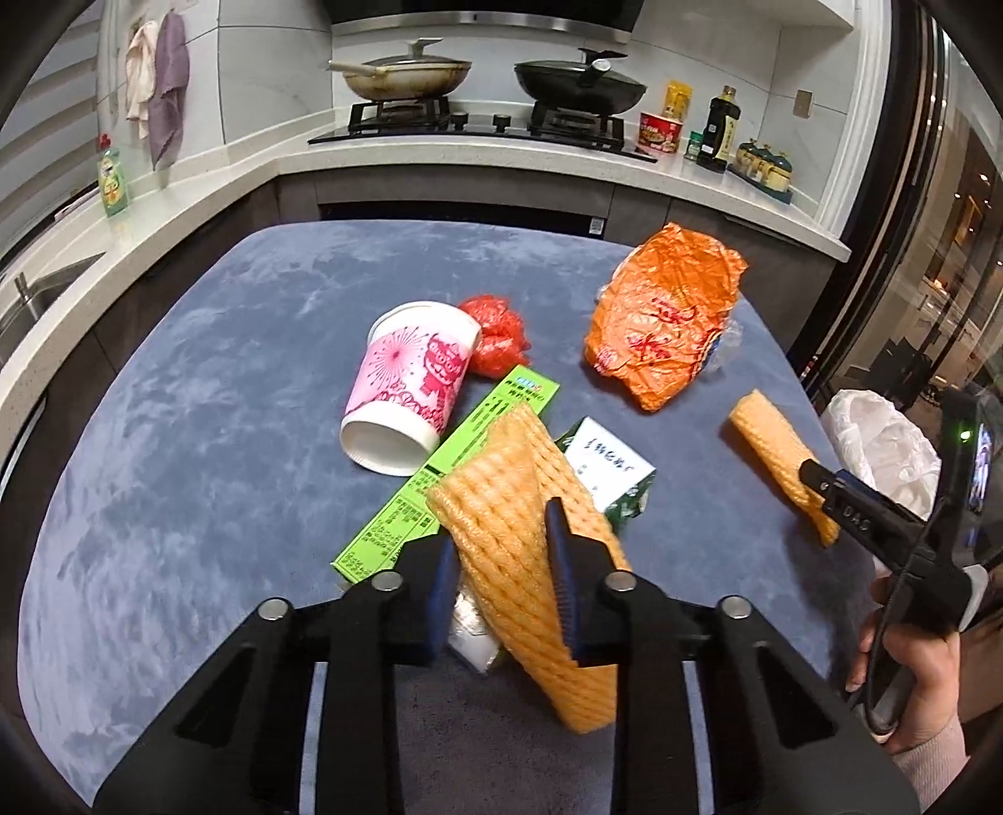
Where should a highlight box go to cover the crumpled orange bag at pixel (664,313), right or left?
=> right
Horizontally in the camera view, the space between the pink-and-white paper cup and the green-and-white pack lies on which side of the green-and-white pack, left or right?
=> left
If the green-and-white pack rolls and bumps the pink-and-white paper cup, does the pink-and-white paper cup get pushed right or left as the camera sees it?
=> left
